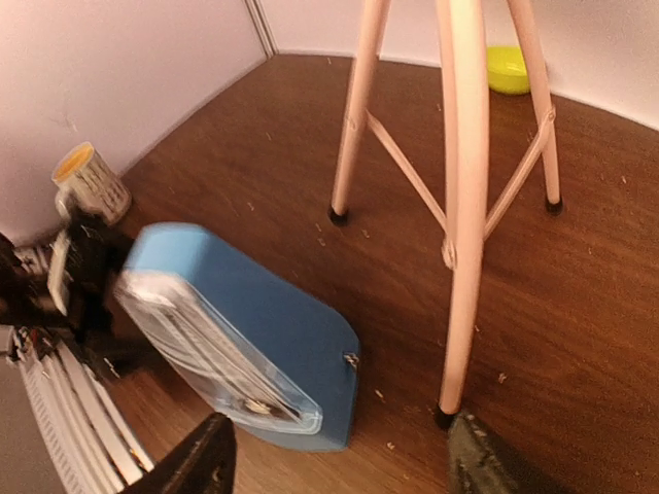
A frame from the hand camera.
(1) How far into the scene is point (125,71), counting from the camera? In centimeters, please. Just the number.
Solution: 56.2
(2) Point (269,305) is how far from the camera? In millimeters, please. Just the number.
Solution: 177
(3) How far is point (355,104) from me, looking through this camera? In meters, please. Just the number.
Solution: 0.225
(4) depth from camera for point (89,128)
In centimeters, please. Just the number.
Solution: 55.0
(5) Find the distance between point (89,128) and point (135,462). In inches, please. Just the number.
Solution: 23.9
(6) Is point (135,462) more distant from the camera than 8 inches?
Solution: yes
